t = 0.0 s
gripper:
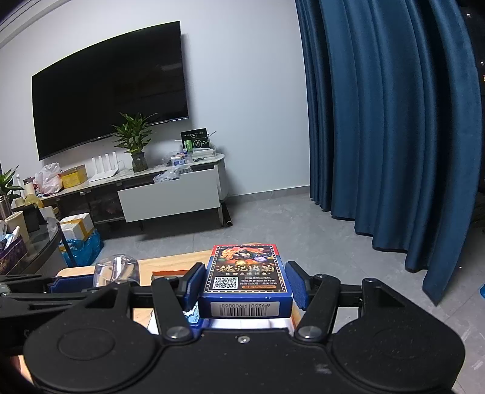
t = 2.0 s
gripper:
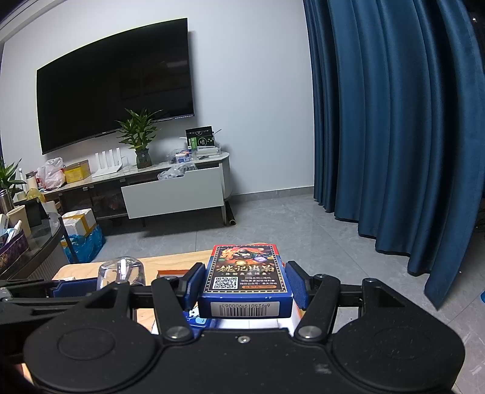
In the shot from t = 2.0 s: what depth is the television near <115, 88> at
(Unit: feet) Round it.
4 ft

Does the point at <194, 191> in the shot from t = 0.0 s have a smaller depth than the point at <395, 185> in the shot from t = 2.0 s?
nope

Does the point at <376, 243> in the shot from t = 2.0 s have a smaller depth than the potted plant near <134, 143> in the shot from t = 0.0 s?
yep

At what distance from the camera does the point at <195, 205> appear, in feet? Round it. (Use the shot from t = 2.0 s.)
4 ft

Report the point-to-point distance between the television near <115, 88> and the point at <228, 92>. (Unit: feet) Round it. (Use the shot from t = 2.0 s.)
3 ft

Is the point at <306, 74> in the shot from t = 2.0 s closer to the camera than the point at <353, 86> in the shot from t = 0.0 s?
nope

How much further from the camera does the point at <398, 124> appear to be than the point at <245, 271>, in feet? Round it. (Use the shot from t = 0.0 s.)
2 ft

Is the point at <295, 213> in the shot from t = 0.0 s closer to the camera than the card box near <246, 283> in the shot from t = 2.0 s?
nope

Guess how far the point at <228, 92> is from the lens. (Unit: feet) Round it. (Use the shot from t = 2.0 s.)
5 ft

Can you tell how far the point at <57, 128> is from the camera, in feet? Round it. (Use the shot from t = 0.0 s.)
4 ft

